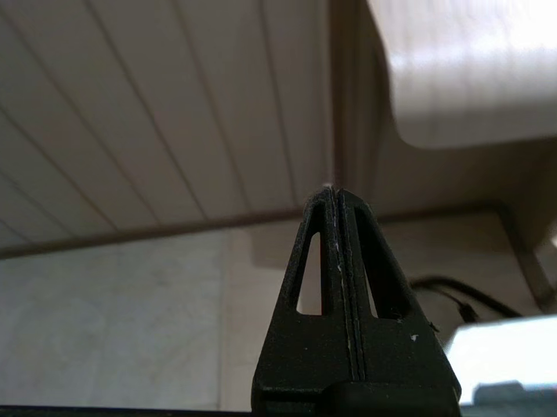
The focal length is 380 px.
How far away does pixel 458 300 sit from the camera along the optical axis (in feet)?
3.495

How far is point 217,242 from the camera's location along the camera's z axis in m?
1.215

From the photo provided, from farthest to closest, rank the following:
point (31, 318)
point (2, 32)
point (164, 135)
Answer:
point (31, 318) > point (164, 135) > point (2, 32)

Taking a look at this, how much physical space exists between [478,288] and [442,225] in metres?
0.224

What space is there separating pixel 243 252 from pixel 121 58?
25.48 inches

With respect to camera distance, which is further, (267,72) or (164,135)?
(164,135)

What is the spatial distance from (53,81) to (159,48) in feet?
0.716

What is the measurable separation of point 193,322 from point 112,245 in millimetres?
396

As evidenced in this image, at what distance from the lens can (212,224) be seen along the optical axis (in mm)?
1220

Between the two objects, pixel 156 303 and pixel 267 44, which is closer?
pixel 267 44

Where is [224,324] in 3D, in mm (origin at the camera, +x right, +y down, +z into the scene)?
(-148, 322, 1055)

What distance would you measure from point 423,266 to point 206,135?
2.474ft

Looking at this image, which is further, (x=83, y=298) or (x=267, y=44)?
(x=83, y=298)

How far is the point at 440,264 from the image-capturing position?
1.134 metres

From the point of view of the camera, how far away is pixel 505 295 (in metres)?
1.055

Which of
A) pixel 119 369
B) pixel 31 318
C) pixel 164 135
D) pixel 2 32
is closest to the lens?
pixel 2 32

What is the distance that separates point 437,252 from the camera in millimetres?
1153

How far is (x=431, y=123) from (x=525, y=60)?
6.8 centimetres

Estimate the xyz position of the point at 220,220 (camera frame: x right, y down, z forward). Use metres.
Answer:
(-0.183, 0.041, 1.212)

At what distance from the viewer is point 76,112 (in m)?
0.792

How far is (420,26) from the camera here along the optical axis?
24.0cm

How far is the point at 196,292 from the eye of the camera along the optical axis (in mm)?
1127

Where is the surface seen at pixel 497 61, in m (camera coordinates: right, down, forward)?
(0.139, -0.094, 0.231)
